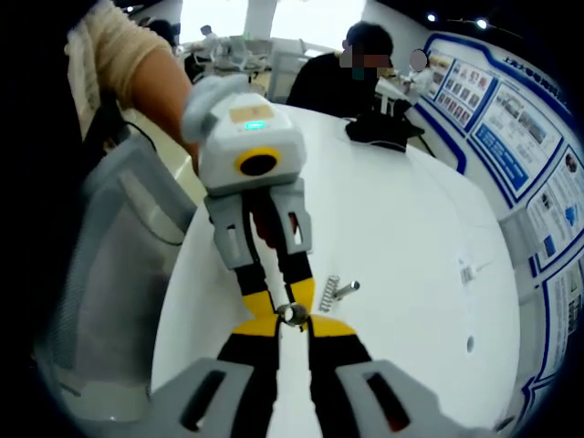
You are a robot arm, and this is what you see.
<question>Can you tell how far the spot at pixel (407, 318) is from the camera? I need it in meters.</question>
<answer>0.254 meters.</answer>
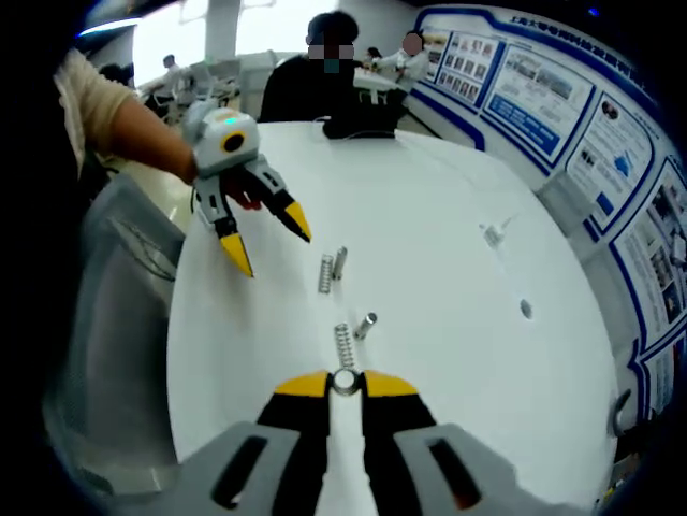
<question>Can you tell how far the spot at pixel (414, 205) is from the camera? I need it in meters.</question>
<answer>0.436 meters.</answer>
